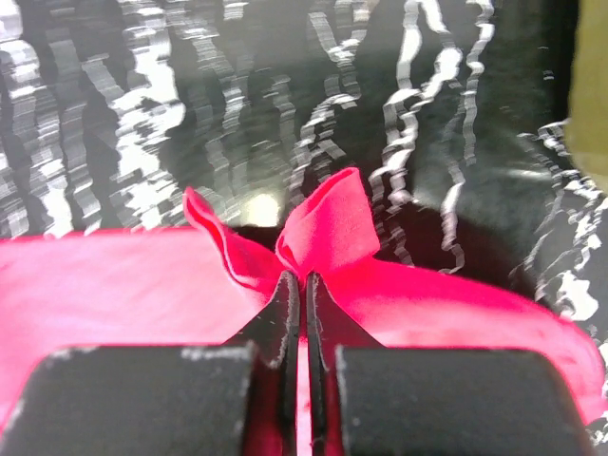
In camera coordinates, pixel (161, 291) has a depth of 0.348 m.
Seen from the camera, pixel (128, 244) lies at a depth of 0.345 m.
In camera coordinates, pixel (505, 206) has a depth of 0.265 m.
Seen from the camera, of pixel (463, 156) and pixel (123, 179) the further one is pixel (123, 179).
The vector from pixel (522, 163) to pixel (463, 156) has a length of 0.040 m.
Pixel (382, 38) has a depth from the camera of 0.258 m.
